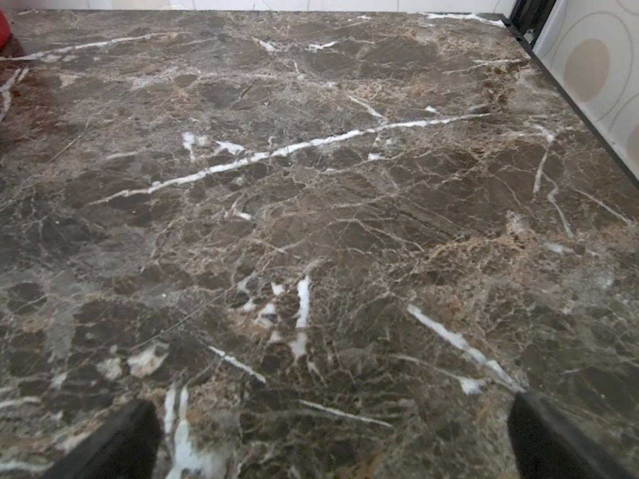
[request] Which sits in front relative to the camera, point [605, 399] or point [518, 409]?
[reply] point [518, 409]
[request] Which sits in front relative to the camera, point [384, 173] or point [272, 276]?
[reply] point [272, 276]
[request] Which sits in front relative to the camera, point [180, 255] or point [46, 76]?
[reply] point [180, 255]
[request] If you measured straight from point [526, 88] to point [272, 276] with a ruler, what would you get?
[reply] 26 cm
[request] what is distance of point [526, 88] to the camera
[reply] 29 cm
